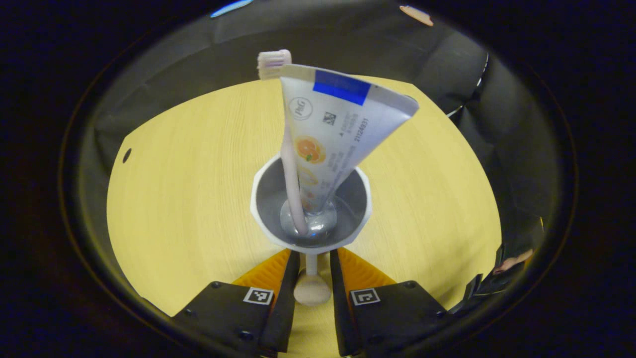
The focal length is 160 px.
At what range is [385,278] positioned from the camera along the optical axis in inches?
3.23

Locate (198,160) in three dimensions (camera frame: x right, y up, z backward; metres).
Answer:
(-0.208, 0.044, -0.218)

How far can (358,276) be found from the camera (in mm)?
89

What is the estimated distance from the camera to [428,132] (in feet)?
0.941

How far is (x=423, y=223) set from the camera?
0.209m

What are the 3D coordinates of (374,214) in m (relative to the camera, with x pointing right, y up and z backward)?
(0.081, -0.050, -0.210)

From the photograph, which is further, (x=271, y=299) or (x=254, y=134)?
(x=254, y=134)

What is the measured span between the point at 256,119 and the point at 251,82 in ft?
0.621

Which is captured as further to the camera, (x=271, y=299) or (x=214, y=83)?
(x=214, y=83)

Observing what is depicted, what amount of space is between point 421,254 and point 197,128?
0.495 m

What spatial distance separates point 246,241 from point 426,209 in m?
0.279

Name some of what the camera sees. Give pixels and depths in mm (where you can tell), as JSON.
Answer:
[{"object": "light wooden desktop", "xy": [189, 189], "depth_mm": 198}, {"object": "pale pink toothbrush", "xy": [291, 169]}, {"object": "white cup", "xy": [310, 242]}, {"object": "white toothpaste tube", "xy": [338, 124]}]

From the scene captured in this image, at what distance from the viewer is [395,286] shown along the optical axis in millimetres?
66

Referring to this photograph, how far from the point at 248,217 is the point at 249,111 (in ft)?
0.748

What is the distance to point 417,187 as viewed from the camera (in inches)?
9.10

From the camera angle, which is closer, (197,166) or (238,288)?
(238,288)

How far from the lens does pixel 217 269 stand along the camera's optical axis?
0.156 meters

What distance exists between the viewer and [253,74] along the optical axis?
30.8cm
